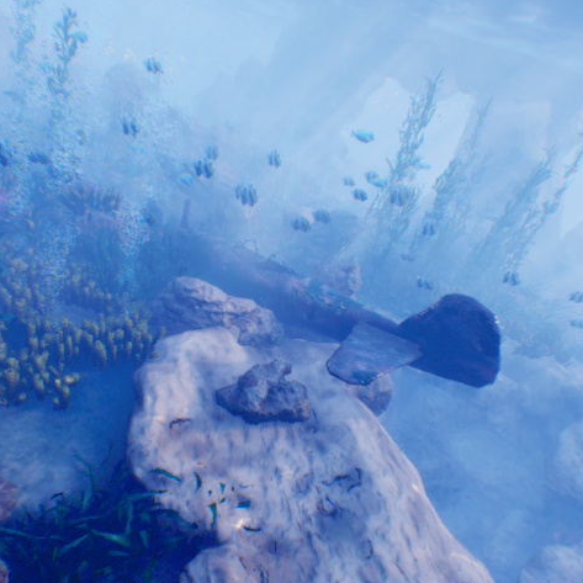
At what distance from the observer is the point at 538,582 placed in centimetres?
808

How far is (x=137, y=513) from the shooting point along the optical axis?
4.80 m

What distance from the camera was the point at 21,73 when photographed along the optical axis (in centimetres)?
1654

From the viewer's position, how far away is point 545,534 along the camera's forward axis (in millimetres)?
11968

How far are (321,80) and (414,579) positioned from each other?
3642 centimetres

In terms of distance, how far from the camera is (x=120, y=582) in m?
4.44

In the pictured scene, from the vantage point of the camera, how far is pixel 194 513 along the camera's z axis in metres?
5.24

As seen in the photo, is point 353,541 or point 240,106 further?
point 240,106

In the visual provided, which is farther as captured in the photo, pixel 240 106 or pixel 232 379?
pixel 240 106

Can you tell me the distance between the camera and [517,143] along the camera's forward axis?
24647 millimetres

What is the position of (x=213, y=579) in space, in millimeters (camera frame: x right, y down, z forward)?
(-880, 3265, 4178)

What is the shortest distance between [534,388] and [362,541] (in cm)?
1200

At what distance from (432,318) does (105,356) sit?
22.0 ft

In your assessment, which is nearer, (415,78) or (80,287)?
(80,287)

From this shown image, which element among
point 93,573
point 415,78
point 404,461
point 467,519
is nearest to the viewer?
point 93,573

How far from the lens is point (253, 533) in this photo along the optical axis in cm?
546

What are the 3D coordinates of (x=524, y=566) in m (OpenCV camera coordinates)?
(5.13, 6.10, 8.41)

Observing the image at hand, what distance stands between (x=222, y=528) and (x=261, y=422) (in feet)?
6.96

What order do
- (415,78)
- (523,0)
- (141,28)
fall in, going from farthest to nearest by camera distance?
(141,28) > (415,78) > (523,0)

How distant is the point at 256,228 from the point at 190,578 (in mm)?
14617

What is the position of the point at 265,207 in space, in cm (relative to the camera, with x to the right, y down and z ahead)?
(-155, -474, 2327)

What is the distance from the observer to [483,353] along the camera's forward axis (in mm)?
7734

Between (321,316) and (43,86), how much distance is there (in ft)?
84.9
